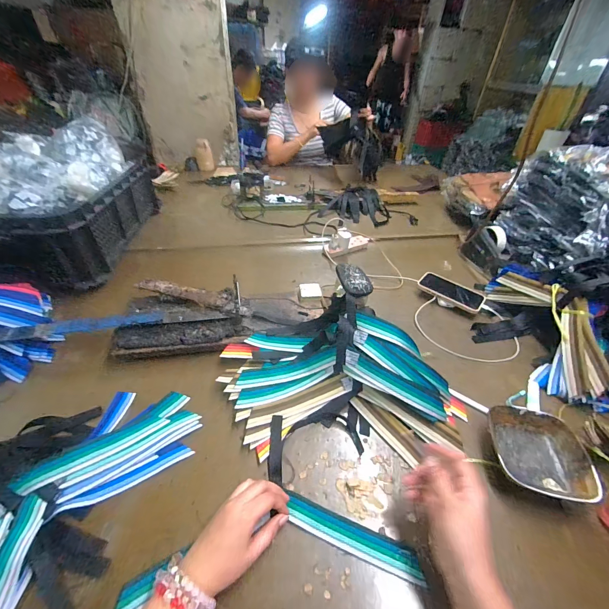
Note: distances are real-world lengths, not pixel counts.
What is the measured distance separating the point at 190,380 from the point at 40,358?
0.316 meters

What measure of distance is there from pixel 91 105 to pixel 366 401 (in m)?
2.336

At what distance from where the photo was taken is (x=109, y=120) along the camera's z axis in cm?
183.2

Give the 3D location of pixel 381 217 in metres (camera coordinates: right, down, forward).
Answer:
(0.289, -0.328, 1.114)

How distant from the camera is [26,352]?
582 mm

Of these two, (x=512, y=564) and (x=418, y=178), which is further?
(x=418, y=178)

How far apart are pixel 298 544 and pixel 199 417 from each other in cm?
23.7

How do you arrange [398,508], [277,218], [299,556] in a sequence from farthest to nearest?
[277,218]
[398,508]
[299,556]

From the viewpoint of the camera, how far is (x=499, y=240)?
81.7cm

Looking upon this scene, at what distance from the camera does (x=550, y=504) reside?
41.2 cm

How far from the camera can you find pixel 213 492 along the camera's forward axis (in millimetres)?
411

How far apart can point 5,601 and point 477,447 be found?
2.062 ft

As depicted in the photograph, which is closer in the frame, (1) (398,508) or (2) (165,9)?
(1) (398,508)

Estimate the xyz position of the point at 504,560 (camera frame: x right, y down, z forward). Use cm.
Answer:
(25.8, 32.9, 38.0)

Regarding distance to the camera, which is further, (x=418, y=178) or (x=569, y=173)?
(x=418, y=178)

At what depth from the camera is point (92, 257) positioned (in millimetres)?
719

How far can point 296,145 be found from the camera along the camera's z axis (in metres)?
1.621

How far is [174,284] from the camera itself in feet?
2.112

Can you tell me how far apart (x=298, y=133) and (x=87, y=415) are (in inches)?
65.03

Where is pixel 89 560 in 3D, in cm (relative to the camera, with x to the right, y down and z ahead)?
(-25.7, 30.6, 35.4)

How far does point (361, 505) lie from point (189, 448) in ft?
0.868

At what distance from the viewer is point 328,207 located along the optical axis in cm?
113.8

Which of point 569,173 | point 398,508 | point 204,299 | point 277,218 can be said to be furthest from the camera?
point 277,218
